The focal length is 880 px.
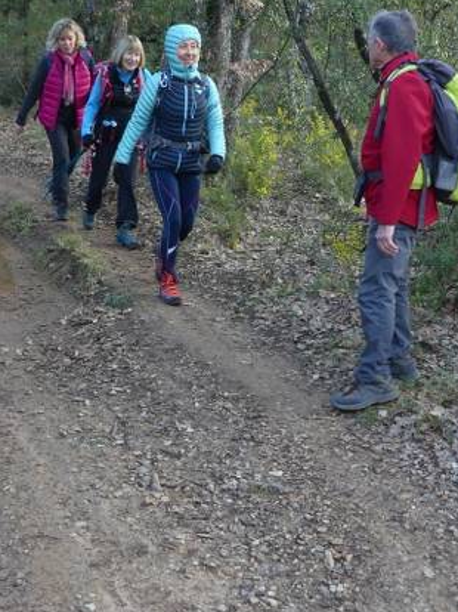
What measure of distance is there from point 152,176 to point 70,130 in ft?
9.19

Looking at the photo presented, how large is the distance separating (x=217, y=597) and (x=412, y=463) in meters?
1.57

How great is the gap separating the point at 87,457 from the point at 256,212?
559 cm

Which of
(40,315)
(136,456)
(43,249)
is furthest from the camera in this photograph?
(43,249)

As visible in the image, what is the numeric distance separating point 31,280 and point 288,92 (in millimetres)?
3566

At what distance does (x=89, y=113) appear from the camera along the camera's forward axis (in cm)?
855

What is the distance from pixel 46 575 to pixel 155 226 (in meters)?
5.74

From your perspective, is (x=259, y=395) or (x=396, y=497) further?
(x=259, y=395)

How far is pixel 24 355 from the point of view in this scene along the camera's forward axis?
6.63 m

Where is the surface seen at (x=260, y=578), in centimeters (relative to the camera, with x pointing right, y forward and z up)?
(14, 429, -127)

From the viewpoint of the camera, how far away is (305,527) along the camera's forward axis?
4660 mm

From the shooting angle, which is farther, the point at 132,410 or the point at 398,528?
the point at 132,410

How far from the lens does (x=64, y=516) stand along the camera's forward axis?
15.2ft

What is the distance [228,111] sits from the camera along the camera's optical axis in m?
10.7

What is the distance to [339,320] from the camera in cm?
714

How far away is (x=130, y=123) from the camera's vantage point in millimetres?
7156

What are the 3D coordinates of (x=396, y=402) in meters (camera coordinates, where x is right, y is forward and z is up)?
(1.05, 5.71, -0.60)

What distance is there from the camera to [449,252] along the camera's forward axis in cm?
681

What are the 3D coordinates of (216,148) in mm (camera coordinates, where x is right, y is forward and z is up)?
(-101, 7119, 1285)

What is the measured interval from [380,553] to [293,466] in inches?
33.6

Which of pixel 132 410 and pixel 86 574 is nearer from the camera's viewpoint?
pixel 86 574

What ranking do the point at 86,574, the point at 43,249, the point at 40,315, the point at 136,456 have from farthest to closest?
the point at 43,249 → the point at 40,315 → the point at 136,456 → the point at 86,574

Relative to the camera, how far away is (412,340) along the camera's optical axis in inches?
254
